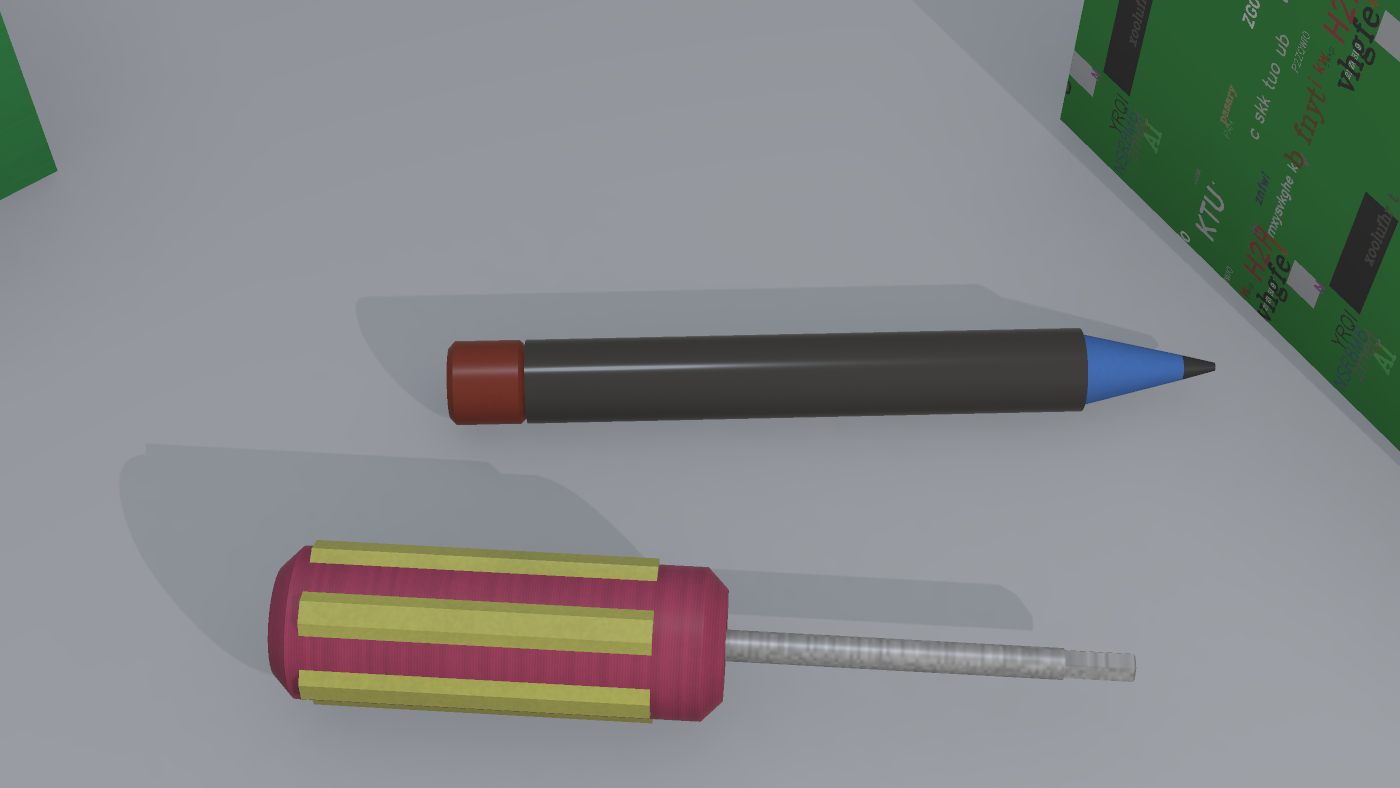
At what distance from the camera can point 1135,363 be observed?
34.0cm

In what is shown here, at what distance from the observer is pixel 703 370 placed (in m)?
0.34

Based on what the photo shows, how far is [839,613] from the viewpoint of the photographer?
1.070 feet

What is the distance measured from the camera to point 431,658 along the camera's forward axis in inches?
11.82

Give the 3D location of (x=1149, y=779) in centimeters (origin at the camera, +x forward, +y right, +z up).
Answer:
(31.1, 6.4, -5.5)

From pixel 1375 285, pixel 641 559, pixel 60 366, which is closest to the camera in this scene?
pixel 641 559

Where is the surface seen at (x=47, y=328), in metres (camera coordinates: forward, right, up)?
(0.356, -0.107, 0.011)

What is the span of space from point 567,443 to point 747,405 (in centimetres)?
3.0

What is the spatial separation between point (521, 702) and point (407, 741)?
0.073ft

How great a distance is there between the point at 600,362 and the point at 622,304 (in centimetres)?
2.5

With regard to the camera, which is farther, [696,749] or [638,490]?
[638,490]

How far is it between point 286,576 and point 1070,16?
0.18 meters

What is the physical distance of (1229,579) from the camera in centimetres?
33.0

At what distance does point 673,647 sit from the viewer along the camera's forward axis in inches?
11.76

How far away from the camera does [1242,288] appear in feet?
1.18

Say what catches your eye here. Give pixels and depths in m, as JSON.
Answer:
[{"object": "screwdriver", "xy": [563, 636], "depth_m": 0.298}]

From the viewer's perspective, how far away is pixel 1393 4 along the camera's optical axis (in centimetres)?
29.6

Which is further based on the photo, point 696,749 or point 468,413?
point 468,413
